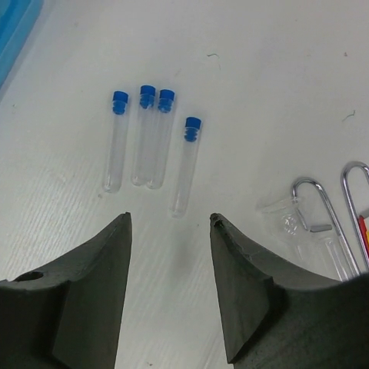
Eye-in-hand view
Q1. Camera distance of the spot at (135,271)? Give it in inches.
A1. It's roughly 9.5 in from the lens.

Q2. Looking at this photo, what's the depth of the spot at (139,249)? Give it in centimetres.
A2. I'd estimate 24.4 cm.

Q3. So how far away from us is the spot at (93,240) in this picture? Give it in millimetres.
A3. 107 mm from the camera.

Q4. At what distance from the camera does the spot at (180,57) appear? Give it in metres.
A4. Maybe 0.266 m.

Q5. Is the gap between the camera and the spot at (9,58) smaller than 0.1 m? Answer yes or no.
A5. no

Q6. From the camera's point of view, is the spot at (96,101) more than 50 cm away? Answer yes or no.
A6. no

